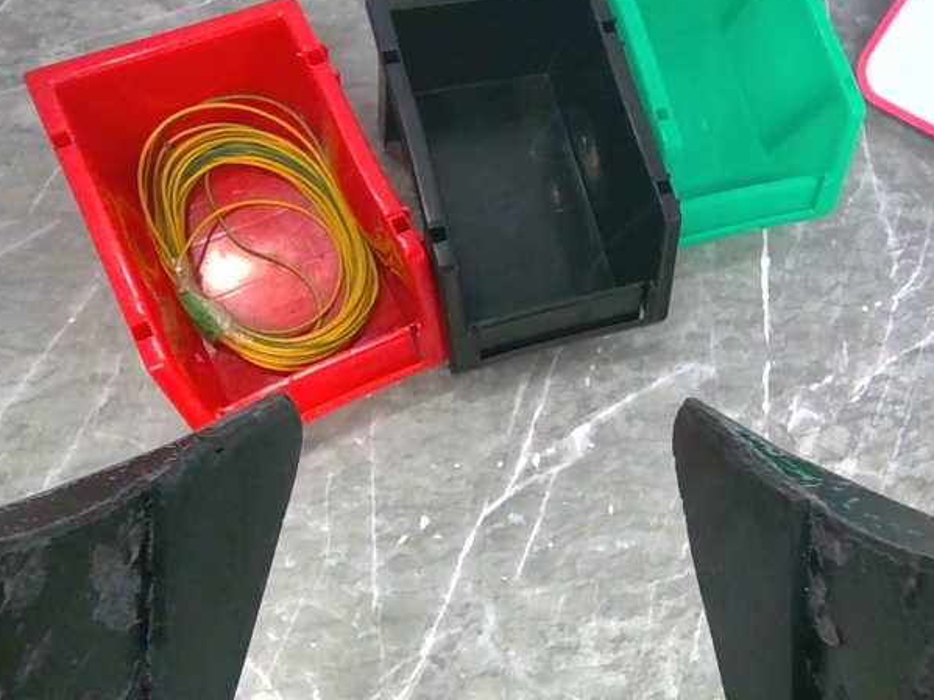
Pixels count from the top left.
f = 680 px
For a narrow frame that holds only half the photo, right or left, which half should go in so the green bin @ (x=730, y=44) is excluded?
Left.
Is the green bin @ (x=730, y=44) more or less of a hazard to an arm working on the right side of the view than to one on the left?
More.
